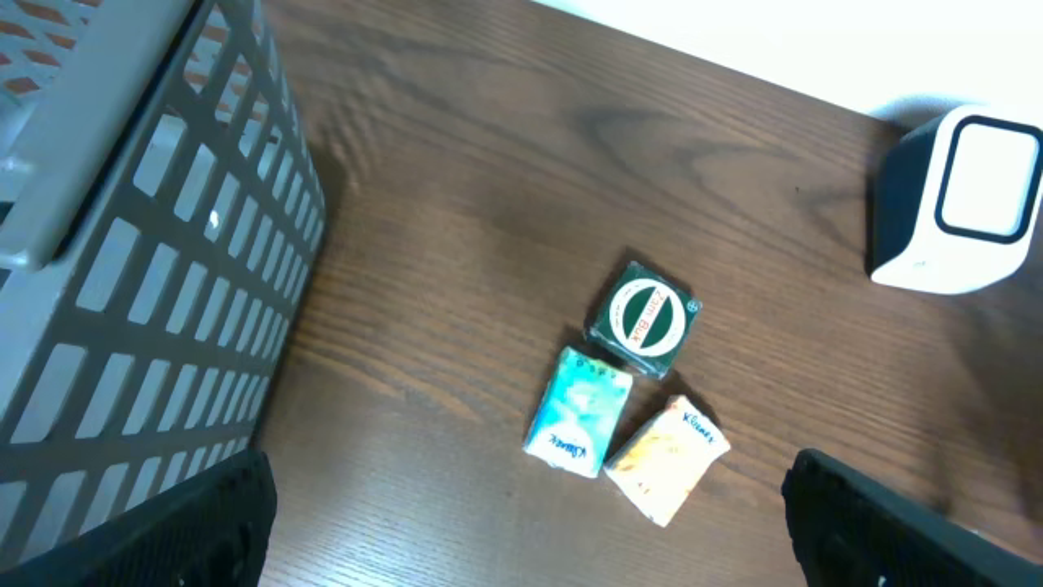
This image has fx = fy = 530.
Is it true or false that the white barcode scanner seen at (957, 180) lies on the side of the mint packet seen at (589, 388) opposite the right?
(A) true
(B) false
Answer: (B) false
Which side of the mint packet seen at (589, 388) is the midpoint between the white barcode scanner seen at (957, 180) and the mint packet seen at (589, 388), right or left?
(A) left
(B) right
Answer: (B) right
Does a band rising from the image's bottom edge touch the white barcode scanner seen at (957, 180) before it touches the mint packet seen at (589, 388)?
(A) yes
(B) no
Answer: (B) no
